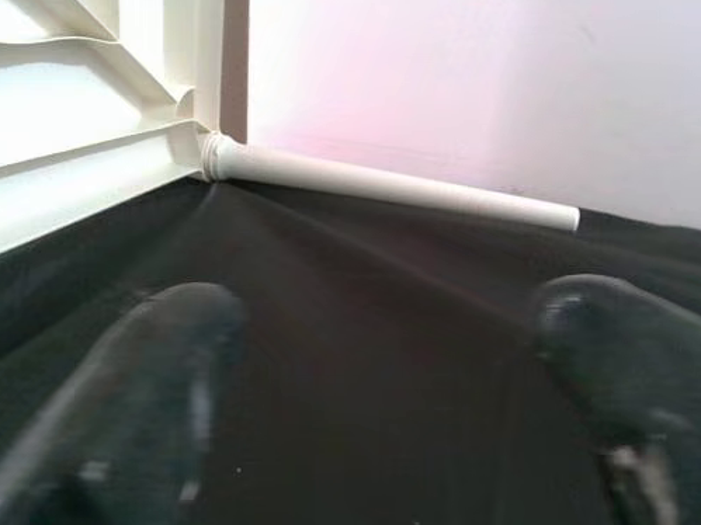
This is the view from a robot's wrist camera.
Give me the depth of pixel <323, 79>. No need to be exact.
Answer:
68 cm.
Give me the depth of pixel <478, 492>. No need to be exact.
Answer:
24 cm.
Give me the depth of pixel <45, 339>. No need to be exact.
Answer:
30 cm.
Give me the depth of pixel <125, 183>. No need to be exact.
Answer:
48 cm.
